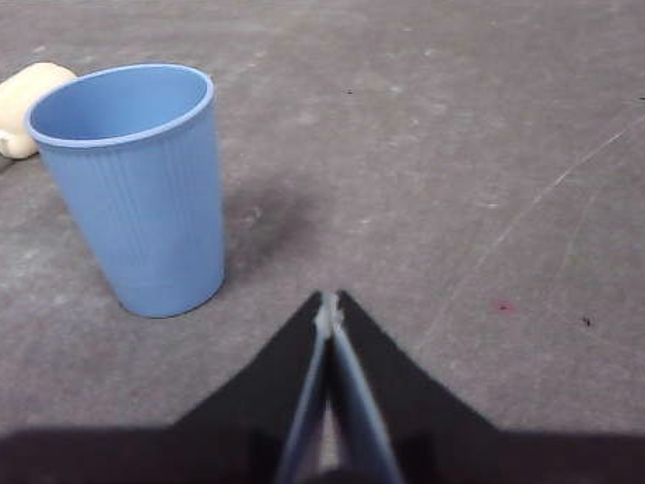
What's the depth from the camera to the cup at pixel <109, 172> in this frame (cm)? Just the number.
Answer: 26.2
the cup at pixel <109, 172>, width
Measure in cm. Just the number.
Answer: 7.0
